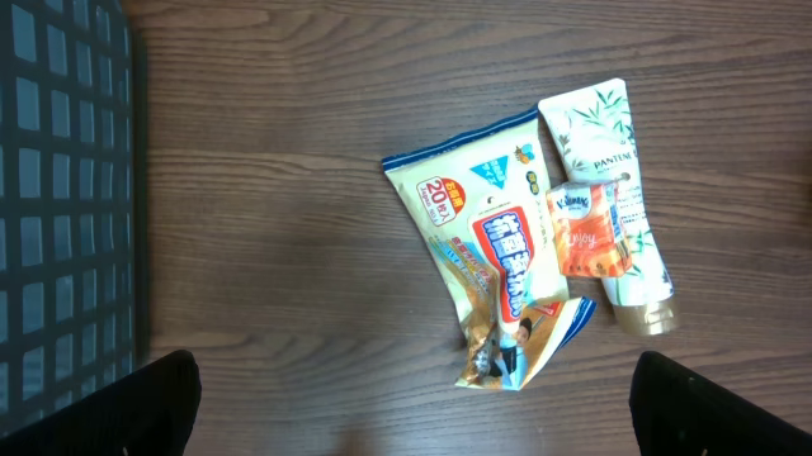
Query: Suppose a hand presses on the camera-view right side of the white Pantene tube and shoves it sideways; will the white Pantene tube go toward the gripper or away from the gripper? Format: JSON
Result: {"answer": "toward the gripper"}
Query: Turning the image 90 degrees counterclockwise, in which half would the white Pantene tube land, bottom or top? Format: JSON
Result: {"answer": "top"}
